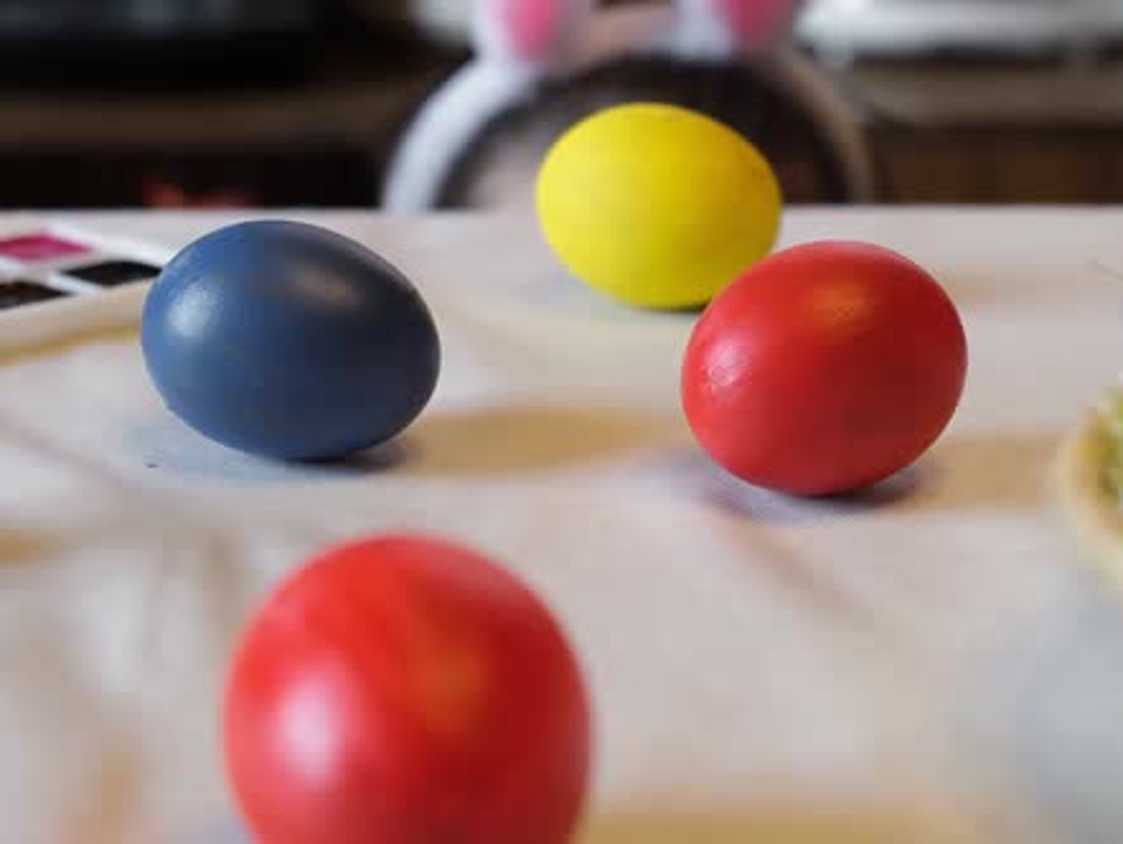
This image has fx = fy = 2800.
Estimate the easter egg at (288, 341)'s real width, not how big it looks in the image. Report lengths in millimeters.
46 millimeters wide.
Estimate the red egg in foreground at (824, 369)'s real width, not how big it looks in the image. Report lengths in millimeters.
47 millimeters wide.
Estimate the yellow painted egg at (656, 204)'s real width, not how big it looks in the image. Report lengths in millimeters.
46 millimeters wide.
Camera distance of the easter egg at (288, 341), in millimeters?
About 543 millimeters.
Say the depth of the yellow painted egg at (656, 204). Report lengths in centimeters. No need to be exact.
I'd say 63 centimeters.
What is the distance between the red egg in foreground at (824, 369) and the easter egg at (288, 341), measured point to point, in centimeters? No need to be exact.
10 centimeters or so.
